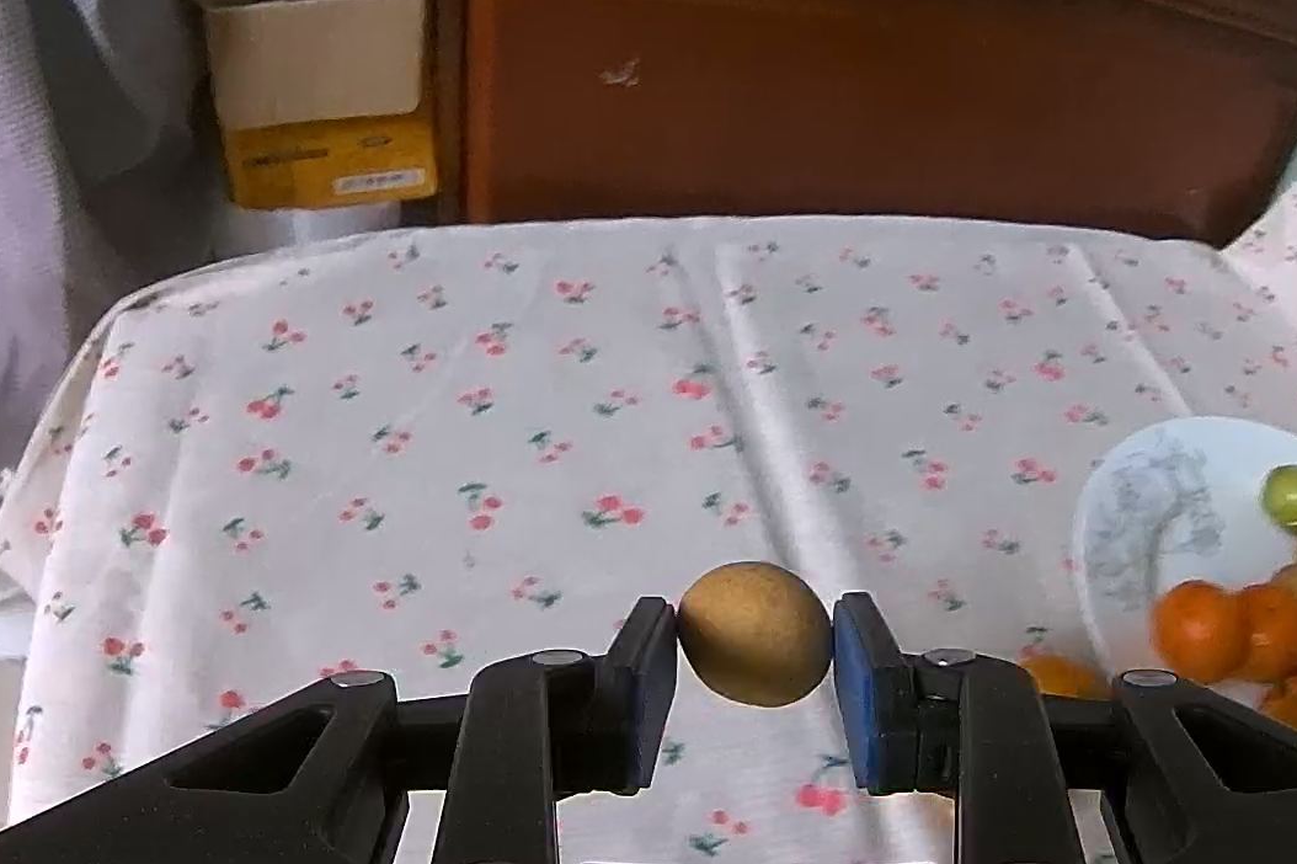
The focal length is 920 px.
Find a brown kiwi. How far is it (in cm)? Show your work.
Location: (756, 633)
Edges: (751, 563), (759, 707)
Span in pixels = √((759 − 751)² + (707 − 563)²) = 144 px
Physical span ≈ 2.4 cm
Depth = focal length × physical span / span in pixels = 920 × 2.4 / 144 = 15.3 cm
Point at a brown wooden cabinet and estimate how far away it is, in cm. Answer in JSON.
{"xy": [860, 89], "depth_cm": 38.7}
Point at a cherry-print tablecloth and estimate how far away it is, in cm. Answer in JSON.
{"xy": [516, 433], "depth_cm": 30.2}
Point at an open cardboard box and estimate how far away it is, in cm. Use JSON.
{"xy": [319, 76], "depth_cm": 43.6}
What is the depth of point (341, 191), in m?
0.50
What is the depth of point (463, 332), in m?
0.33
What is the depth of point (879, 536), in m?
0.30
